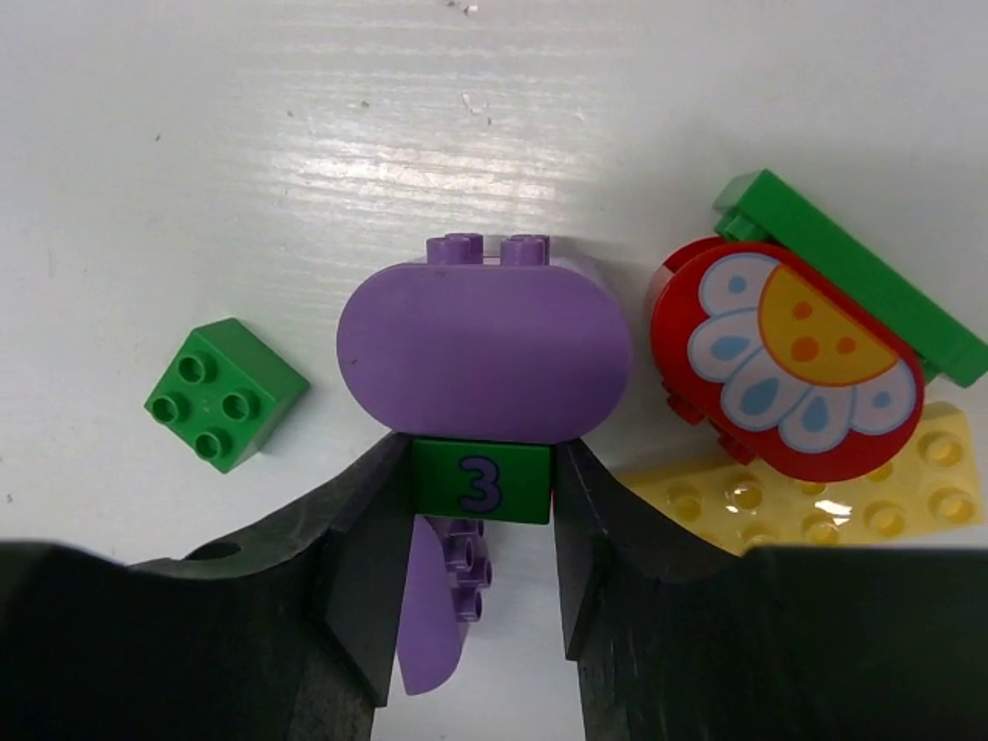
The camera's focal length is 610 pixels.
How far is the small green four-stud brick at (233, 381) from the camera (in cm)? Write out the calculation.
Actual span ≈ 3.6 cm
Edge pixels: (184, 440), (265, 343)
Span in pixels = √((265 − 184)² + (440 − 343)²) = 126 px
Distance = focal length × actual span ÷ span in pixels = 610 × 3.6 ÷ 126 = 17.4 cm
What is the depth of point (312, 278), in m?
0.177
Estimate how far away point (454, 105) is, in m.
0.160
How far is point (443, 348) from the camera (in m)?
0.126
